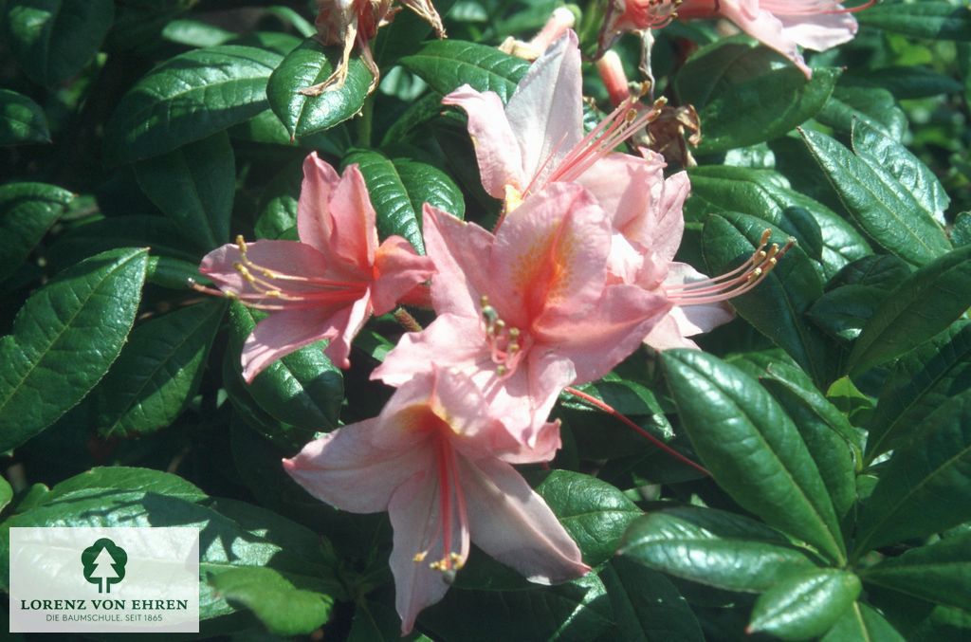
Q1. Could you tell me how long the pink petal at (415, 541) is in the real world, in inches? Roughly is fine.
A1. 2 in

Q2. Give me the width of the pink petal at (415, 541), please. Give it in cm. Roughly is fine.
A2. 2 cm

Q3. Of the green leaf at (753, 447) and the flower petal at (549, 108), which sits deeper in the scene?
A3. The flower petal

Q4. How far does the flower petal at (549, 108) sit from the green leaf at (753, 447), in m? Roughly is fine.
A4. 0.13 m

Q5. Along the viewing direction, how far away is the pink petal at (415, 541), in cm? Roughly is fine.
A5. 38 cm

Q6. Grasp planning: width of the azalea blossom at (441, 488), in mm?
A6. 76 mm

